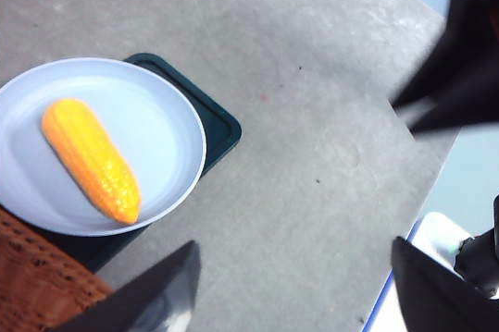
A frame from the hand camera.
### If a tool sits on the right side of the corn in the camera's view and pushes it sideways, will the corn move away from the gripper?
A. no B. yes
B

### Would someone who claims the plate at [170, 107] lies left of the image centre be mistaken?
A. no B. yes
A

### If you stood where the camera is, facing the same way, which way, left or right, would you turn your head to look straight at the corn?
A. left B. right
A

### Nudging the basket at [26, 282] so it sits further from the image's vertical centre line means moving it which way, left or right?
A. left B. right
A

